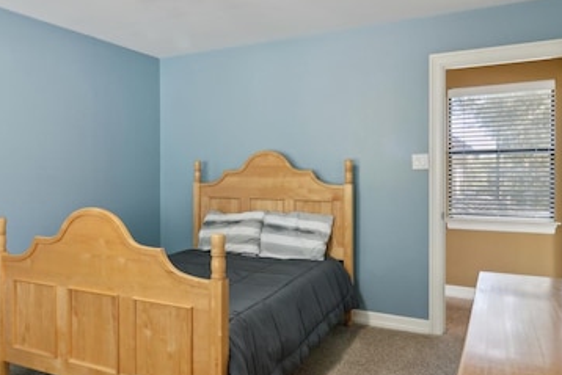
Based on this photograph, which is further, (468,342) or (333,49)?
(333,49)

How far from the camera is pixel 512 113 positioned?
4.37 metres

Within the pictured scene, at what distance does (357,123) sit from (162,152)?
1.92 metres

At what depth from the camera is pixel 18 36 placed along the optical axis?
3172mm

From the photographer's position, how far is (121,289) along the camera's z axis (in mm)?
2133

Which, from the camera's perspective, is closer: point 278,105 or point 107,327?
point 107,327

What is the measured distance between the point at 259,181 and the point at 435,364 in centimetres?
187

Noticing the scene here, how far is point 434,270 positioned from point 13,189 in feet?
9.96

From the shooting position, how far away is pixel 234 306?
7.62ft

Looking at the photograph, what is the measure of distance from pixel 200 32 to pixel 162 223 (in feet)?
6.13

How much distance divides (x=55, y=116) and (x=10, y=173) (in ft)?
1.83

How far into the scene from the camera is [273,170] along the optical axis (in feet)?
12.9

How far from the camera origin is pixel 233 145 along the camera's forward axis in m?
4.20

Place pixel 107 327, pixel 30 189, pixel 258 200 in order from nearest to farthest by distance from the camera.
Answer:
pixel 107 327 < pixel 30 189 < pixel 258 200

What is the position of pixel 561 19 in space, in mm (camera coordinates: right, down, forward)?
(1786, -1081, 3161)

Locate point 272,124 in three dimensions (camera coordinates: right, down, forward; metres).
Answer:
(-0.08, -0.54, 4.03)

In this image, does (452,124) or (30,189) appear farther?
(452,124)

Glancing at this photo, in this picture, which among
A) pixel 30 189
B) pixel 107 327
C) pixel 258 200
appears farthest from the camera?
pixel 258 200

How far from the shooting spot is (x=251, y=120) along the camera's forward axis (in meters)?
4.11

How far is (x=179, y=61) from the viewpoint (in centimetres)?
442

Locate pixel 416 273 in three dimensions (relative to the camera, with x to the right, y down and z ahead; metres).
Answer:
(0.99, 0.64, 3.59)

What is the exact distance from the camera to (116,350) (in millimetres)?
2149

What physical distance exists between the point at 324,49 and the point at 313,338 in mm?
2240
